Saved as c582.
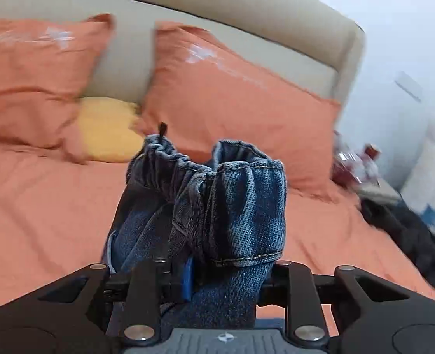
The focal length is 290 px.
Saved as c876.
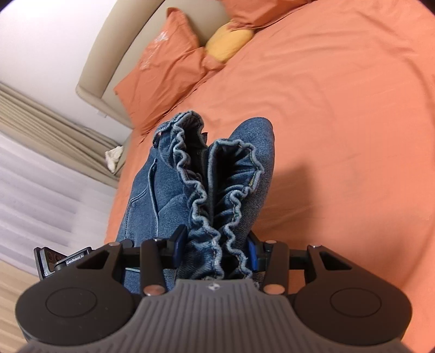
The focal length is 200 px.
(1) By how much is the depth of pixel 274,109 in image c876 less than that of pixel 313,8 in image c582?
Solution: 20.4 in
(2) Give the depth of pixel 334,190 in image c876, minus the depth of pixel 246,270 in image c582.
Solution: 5.5 in
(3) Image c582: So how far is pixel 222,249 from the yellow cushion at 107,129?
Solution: around 25.3 in
